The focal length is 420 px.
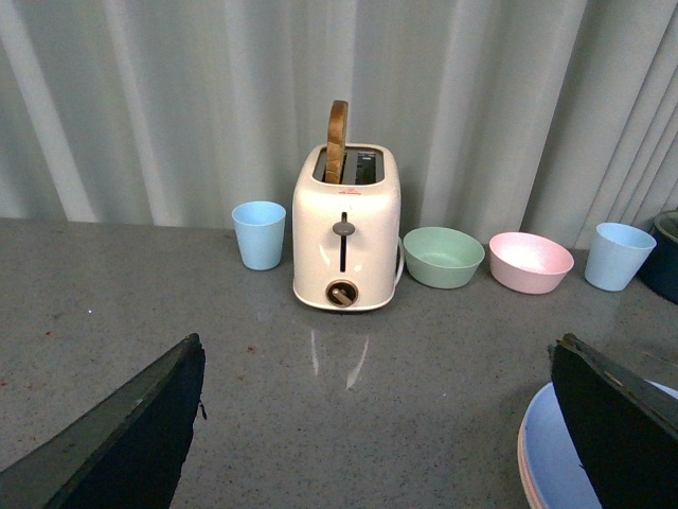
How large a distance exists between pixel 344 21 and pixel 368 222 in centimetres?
29.1

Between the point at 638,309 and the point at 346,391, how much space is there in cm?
43.8

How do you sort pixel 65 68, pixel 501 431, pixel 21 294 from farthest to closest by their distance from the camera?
pixel 65 68
pixel 21 294
pixel 501 431

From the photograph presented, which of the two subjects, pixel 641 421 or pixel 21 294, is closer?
pixel 641 421

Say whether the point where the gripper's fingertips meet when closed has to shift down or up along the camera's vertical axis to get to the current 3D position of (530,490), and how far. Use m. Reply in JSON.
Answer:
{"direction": "down", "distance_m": 0.152}

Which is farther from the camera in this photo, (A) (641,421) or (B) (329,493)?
(B) (329,493)

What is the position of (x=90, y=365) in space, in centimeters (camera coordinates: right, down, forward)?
(-27.4, 11.5, 46.3)

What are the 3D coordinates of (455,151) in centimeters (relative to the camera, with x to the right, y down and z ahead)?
(17.9, -16.9, 64.9)

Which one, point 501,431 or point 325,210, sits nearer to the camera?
point 501,431

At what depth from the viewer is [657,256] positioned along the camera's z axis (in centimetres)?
60.6

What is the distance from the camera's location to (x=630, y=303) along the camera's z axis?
0.592m

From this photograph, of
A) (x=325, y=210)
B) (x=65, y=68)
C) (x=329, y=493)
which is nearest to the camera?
(x=329, y=493)

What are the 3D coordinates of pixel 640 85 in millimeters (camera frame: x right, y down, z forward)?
(404, -235, 561)

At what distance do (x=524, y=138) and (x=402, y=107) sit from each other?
0.607 feet

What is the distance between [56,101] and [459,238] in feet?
2.121

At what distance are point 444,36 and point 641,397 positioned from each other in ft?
1.927

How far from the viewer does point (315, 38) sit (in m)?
0.585

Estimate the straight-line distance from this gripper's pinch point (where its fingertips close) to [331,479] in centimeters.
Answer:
30.8

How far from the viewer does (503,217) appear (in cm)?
68.2

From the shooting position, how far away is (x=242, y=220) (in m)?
0.640

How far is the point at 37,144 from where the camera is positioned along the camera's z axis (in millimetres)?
686

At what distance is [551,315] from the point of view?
22.34 inches

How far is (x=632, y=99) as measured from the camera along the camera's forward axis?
1.871 ft

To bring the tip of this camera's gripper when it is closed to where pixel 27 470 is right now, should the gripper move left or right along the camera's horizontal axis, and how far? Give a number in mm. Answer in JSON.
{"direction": "left", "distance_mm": 53}

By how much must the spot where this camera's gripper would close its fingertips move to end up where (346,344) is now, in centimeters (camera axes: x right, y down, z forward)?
(0.1, 7.8, 40.7)

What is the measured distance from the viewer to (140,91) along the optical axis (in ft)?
1.983

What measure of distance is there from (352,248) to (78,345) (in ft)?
1.109
